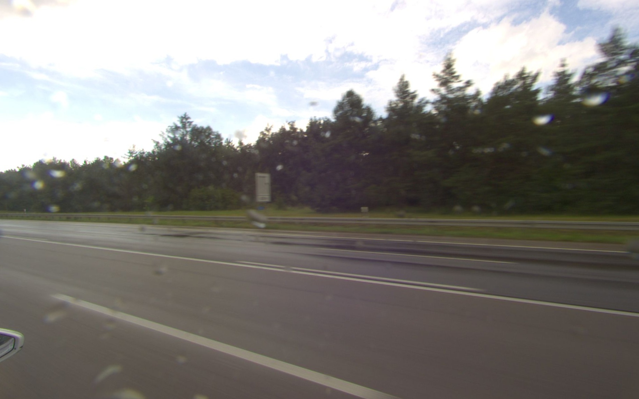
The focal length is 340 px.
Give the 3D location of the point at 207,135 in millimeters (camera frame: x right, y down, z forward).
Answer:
(-16769, -9250, 51191)

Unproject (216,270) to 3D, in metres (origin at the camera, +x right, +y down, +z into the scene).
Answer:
(-2.38, 1.58, 7.84)

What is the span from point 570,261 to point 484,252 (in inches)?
83.6

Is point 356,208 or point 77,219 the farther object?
point 77,219

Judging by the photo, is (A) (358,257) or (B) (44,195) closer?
(A) (358,257)

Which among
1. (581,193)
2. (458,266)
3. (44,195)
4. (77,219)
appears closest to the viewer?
(458,266)

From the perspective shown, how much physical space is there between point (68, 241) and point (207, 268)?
9.79 metres

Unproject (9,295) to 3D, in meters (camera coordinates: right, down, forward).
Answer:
(-5.26, 1.58, 5.82)

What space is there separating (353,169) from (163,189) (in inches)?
1102

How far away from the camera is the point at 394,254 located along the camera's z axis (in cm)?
1004

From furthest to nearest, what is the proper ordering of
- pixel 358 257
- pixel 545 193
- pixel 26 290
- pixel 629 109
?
pixel 545 193, pixel 629 109, pixel 358 257, pixel 26 290

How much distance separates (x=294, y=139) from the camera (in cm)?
4935

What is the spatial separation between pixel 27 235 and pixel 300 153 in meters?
36.3

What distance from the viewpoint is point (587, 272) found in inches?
289

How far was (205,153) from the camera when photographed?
49252mm

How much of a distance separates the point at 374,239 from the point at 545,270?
7.55 m

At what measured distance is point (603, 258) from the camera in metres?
9.30

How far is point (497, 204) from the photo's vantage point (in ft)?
79.6

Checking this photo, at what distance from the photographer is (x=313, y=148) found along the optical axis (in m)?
45.1

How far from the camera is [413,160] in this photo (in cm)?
2721

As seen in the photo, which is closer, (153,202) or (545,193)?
(545,193)

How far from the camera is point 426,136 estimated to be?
97.3ft

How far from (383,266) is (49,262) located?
8.80 m
